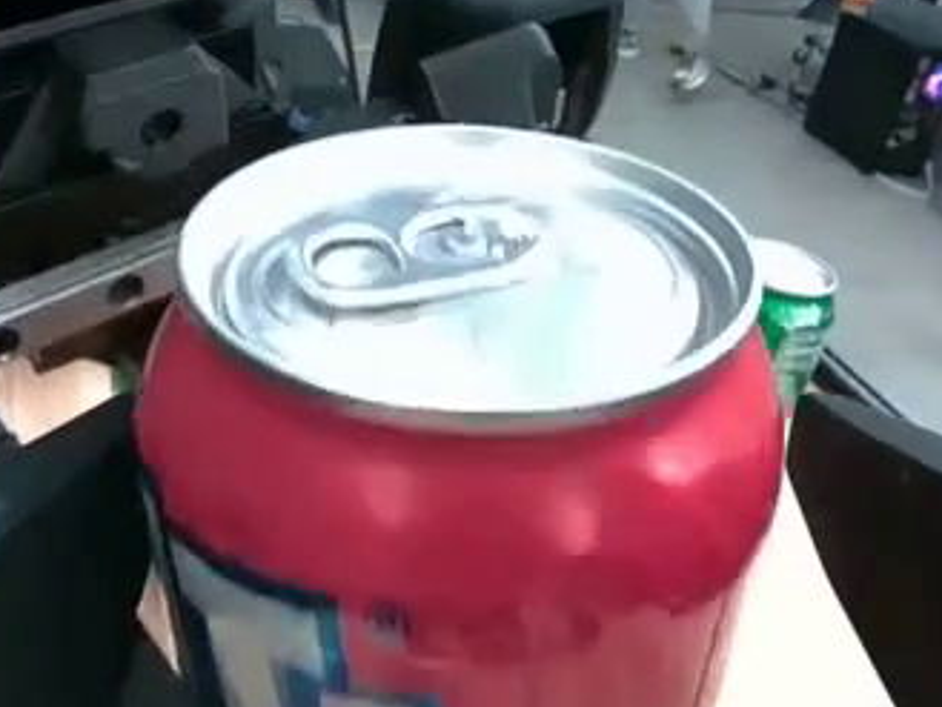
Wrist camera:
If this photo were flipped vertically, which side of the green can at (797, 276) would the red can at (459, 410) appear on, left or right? left
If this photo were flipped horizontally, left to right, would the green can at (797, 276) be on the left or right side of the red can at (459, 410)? left
